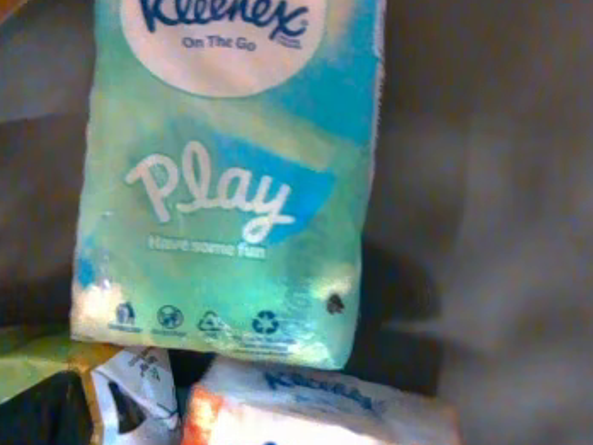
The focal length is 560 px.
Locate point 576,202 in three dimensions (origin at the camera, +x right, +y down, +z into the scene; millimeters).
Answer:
(65, -5, 121)

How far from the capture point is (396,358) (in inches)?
5.28

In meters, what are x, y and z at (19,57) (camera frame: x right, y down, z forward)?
(-0.069, -0.041, 0.144)

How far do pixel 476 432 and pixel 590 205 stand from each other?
60 millimetres

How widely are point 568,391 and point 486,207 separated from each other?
0.05 m

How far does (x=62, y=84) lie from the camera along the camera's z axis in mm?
144

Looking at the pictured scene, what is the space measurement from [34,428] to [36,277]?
0.234 feet

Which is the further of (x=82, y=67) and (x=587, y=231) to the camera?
(x=82, y=67)

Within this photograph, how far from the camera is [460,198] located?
0.13 m

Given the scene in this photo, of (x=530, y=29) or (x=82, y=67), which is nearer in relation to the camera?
(x=530, y=29)

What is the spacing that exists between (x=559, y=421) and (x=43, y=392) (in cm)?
10.9

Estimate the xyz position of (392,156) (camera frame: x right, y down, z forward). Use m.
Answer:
(0.023, -0.016, 0.129)

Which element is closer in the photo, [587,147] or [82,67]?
[587,147]

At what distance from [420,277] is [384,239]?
0.01 m

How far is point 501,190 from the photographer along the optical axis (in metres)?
0.12

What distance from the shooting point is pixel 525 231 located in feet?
0.41

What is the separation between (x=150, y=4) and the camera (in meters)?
0.12

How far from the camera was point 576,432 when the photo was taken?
0.13 meters

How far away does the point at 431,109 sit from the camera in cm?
12.6

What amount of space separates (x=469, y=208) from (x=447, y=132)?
1.9 centimetres

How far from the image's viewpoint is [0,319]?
0.499ft
